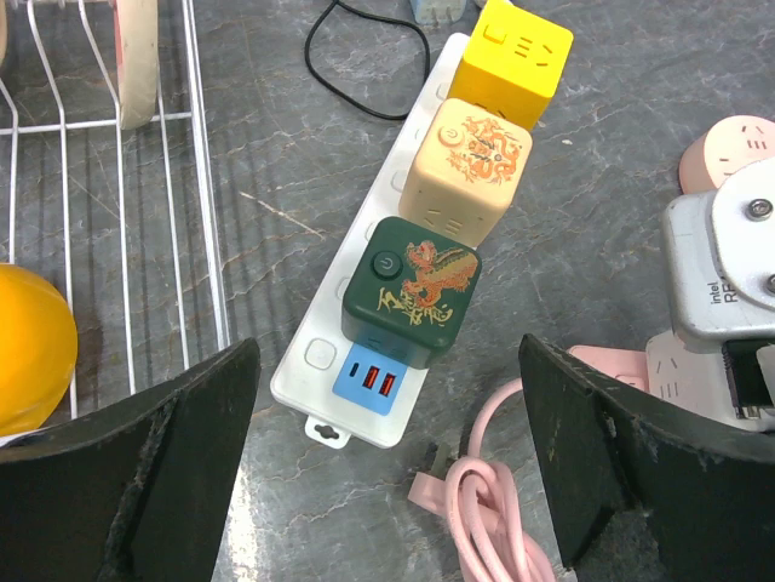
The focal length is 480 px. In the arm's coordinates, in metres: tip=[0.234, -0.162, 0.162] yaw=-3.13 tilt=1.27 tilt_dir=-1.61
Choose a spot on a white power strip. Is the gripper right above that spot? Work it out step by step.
White power strip: at (308, 370)
Going straight down, the gripper lands at: (360, 409)
Gap right in the picture ≈ -0.030 m
Gap up in the picture ≈ 0.021 m
Picture right, in the arm's axes = (cos(yaw), sin(yaw)) = (cos(-3.13), sin(-3.13)) = (-1.000, -0.012)
Picture up, in the arm's axes = (-sin(yaw), cos(yaw)) = (0.012, -1.000)
Move = gap right * picture right + gap up * picture up = -0.030 * (-1.000, -0.012) + 0.021 * (0.012, -1.000) = (0.030, -0.021) m
New position = tip + move = (0.234, -0.162) + (0.030, -0.021) = (0.264, -0.183) m
Length of the move = sqrt(0.030^2 + (-0.021)^2) = 0.037 m
Lined up (within 0.02 m)? 0.037 >= 0.02, so no
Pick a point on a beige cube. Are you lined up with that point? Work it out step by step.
Beige cube: at (472, 157)
Going straight down, the gripper lands at: (360, 409)
Gap right in the picture ≈ 0.051 m
Gap up in the picture ≈ 0.123 m
Picture right, in the arm's axes = (cos(yaw), sin(yaw)) = (cos(-3.13), sin(-3.13)) = (-1.000, -0.012)
Picture up, in the arm's axes = (-sin(yaw), cos(yaw)) = (0.012, -1.000)
Move = gap right * picture right + gap up * picture up = 0.051 * (-1.000, -0.012) + 0.123 * (0.012, -1.000) = (-0.050, -0.124) m
New position = tip + move = (0.234, -0.162) + (-0.050, -0.124) = (0.184, -0.286) m
Length of the move = sqrt((-0.050)^2 + (-0.124)^2) = 0.134 m
Lined up (within 0.02 m)? 0.134 >= 0.02, so no
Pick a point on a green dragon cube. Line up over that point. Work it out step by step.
Green dragon cube: at (409, 290)
Going straight down, the gripper lands at: (360, 409)
Gap right in the picture ≈ 0.018 m
Gap up in the picture ≈ 0.047 m
Picture right, in the arm's axes = (cos(yaw), sin(yaw)) = (cos(-3.13), sin(-3.13)) = (-1.000, -0.012)
Picture up, in the arm's axes = (-sin(yaw), cos(yaw)) = (0.012, -1.000)
Move = gap right * picture right + gap up * picture up = 0.018 * (-1.000, -0.012) + 0.047 * (0.012, -1.000) = (-0.017, -0.047) m
New position = tip + move = (0.234, -0.162) + (-0.017, -0.047) = (0.217, -0.209) m
Length of the move = sqrt((-0.017)^2 + (-0.047)^2) = 0.050 m
Lined up to begin with (within 0.02 m)? 0.050 >= 0.02, so no
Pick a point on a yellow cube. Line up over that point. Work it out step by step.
Yellow cube: at (510, 72)
Going straight down, the gripper lands at: (360, 409)
Gap right in the picture ≈ 0.078 m
Gap up in the picture ≈ 0.184 m
Picture right, in the arm's axes = (cos(yaw), sin(yaw)) = (cos(-3.13), sin(-3.13)) = (-1.000, -0.012)
Picture up, in the arm's axes = (-sin(yaw), cos(yaw)) = (0.012, -1.000)
Move = gap right * picture right + gap up * picture up = 0.078 * (-1.000, -0.012) + 0.184 * (0.012, -1.000) = (-0.076, -0.185) m
New position = tip + move = (0.234, -0.162) + (-0.076, -0.185) = (0.158, -0.347) m
Length of the move = sqrt((-0.076)^2 + (-0.185)^2) = 0.200 m
Lined up to begin with (within 0.02 m)? 0.200 >= 0.02, so no
